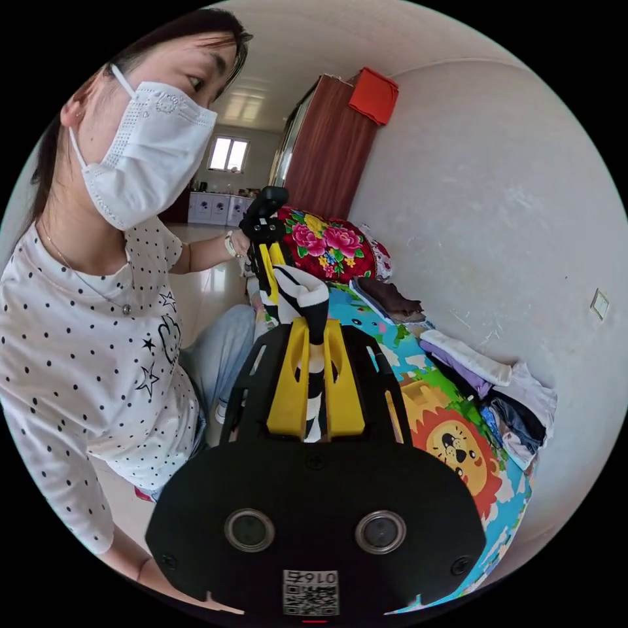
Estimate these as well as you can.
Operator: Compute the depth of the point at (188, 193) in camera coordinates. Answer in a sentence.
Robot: Measured from the camera, the point at (188, 193) is 3.10 meters away.
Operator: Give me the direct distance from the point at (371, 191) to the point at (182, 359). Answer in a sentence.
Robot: The Euclidean distance from the point at (371, 191) to the point at (182, 359) measures 1.82 meters.
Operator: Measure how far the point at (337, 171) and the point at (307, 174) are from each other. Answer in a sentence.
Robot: Between the point at (337, 171) and the point at (307, 174), the distance is 0.29 meters.
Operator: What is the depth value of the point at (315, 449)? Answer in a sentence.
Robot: In camera coordinates, the point at (315, 449) has a depth of 0.05 meters.
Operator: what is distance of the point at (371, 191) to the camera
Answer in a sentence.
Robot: The picture puts the point at (371, 191) at a depth of 1.40 meters.
